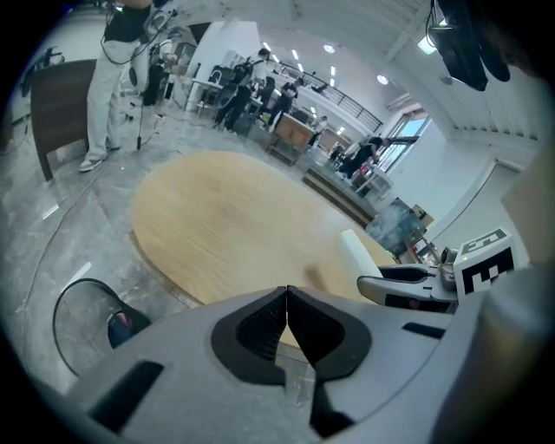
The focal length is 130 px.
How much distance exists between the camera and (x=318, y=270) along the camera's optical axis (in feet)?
0.808

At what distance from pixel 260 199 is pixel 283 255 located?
151 millimetres

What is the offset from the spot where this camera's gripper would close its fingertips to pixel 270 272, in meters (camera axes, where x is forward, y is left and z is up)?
(0.083, 0.025, -0.024)

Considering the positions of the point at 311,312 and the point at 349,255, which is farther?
the point at 349,255

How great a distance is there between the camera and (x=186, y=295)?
11.9 centimetres

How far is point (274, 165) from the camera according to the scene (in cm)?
198.0

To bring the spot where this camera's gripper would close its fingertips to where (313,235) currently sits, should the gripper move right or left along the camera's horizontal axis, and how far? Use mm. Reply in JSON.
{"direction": "right", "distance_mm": 69}

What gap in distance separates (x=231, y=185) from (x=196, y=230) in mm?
151

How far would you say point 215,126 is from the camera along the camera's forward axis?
2.025 meters

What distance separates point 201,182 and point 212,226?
0.393 ft

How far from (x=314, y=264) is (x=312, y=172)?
7.610ft

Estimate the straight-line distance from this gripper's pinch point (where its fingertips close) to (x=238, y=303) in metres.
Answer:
0.050

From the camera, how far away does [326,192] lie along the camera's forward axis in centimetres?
209.8

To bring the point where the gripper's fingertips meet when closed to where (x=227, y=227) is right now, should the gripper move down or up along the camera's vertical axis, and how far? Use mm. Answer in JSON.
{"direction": "up", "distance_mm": 44}

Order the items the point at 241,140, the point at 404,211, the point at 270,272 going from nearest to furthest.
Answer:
the point at 270,272
the point at 404,211
the point at 241,140

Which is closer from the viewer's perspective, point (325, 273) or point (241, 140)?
point (325, 273)

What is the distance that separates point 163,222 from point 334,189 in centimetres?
250.8

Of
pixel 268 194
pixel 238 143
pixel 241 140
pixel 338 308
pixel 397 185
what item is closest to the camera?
pixel 338 308

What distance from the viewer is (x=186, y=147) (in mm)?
1088

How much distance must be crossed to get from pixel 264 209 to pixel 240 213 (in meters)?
0.061

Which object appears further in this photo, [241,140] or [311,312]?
[241,140]

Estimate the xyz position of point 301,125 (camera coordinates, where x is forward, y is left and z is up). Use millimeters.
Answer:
(1876, -314, 1600)

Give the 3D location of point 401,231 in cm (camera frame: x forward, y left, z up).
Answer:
(150.5, -170.0, -13.1)

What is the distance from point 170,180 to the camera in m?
0.204

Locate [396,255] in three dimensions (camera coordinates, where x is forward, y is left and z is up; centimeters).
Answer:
(168.6, -183.5, -53.8)

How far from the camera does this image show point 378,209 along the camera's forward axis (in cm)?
264.9

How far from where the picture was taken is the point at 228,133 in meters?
2.045
